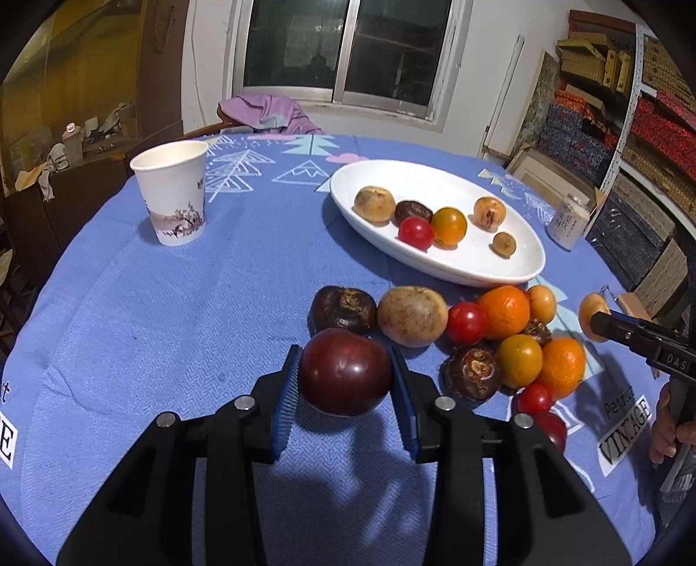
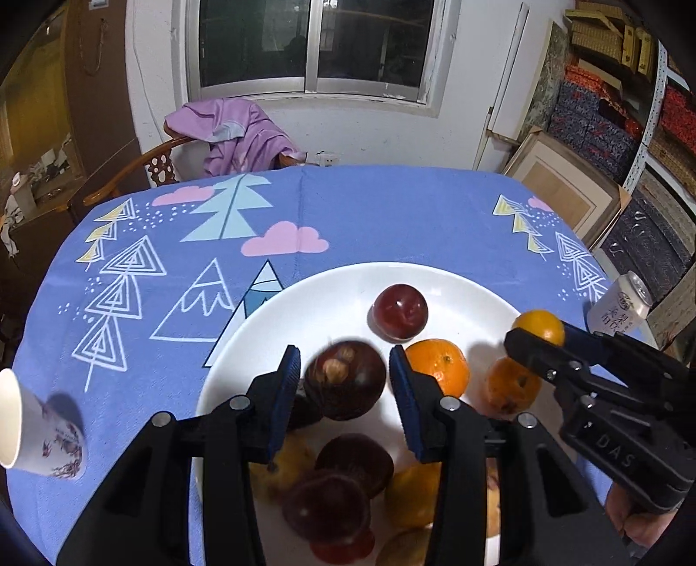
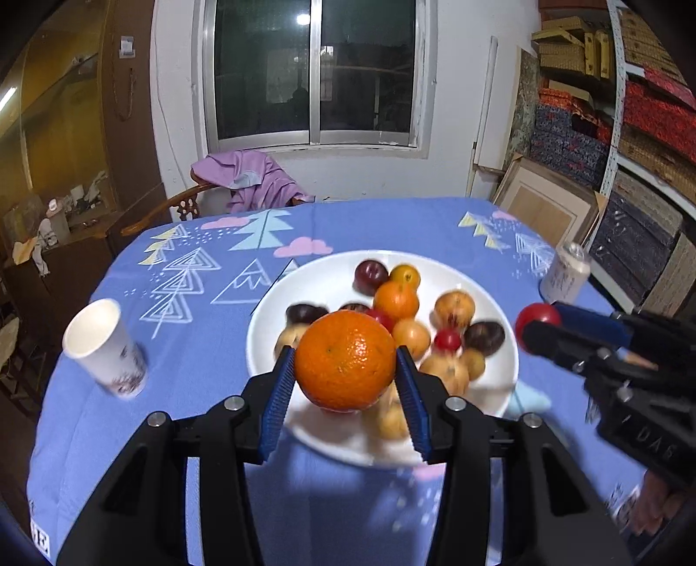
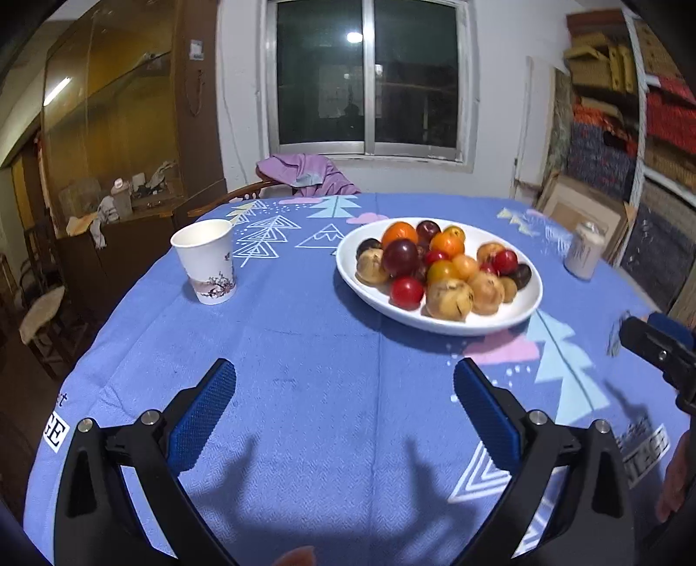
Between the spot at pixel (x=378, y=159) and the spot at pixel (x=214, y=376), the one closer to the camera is the spot at pixel (x=214, y=376).
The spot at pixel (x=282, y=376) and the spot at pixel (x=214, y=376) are 0.130 meters apart.
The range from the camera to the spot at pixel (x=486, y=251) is 0.310 meters.
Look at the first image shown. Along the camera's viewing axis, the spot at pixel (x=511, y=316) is 0.161 meters out.
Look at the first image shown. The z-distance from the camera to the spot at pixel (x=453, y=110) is 1.147 meters.
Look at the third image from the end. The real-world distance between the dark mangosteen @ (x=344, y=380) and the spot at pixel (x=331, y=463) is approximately 0.055 meters.
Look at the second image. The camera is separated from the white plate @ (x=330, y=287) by 0.197 meters.
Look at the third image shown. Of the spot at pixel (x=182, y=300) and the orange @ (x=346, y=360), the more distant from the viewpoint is the spot at pixel (x=182, y=300).
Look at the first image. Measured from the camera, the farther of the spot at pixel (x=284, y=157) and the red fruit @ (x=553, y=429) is the spot at pixel (x=284, y=157).
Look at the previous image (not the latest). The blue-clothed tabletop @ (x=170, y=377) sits 0.220 meters from the camera.
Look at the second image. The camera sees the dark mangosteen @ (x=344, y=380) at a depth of 0.108 meters.
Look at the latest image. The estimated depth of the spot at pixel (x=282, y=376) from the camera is 0.212 meters.
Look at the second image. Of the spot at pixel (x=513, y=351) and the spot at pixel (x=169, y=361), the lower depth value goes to the spot at pixel (x=513, y=351).
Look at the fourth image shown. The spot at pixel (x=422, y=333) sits 0.251 meters from the camera.
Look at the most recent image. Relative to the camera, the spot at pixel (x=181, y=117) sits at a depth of 0.785 meters.
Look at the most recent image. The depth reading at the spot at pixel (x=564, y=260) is 0.362 meters.
